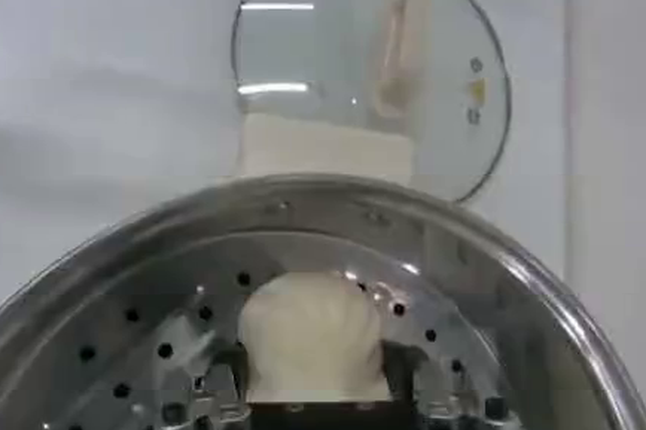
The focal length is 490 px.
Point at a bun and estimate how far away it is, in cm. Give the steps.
Pixel: (310, 338)
Endpoints: (240, 338), (381, 335)
Size in pixels = sqrt((381 - 240)**2 + (338 - 335)**2) = 141 px
Actual size ~ 5.6 cm
Depth = focal length * actual size / size in pixels = 490 * 5.6 / 141 = 19.5 cm
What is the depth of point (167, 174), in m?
0.389
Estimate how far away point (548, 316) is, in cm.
20.2
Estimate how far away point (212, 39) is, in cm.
42.3
